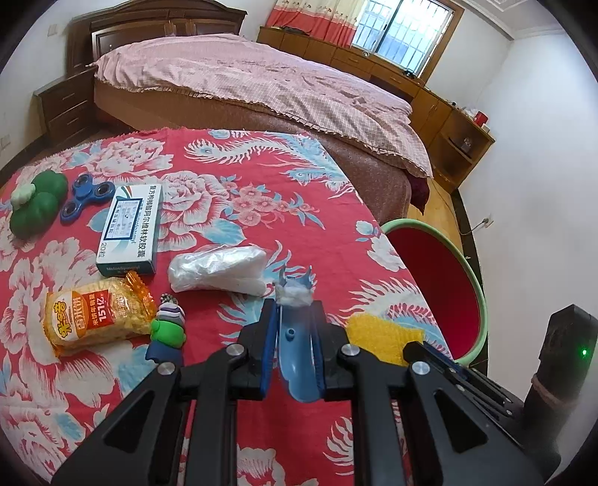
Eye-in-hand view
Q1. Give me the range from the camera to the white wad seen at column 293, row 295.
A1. 0.119 m, roughly.

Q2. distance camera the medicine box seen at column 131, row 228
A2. Roughly 0.148 m from the viewpoint.

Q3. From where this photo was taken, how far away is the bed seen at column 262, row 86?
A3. About 0.676 m.

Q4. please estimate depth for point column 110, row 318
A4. Close to 0.106 m.

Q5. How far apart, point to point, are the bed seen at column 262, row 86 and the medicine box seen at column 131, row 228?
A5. Around 0.773 m, point to point.

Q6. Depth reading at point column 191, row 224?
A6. It's roughly 0.192 m from the lens.

